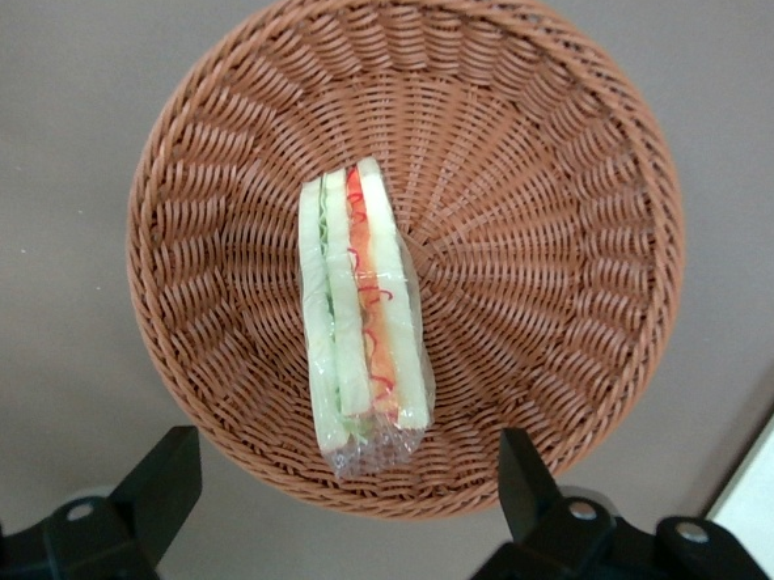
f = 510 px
Hand cam up/down from the gripper's centerline for the wrapped sandwich located at [362, 313]: up
the wrapped sandwich located at [362, 313] forward separation from the jaw tips along the gripper's axis (centimeters): 7
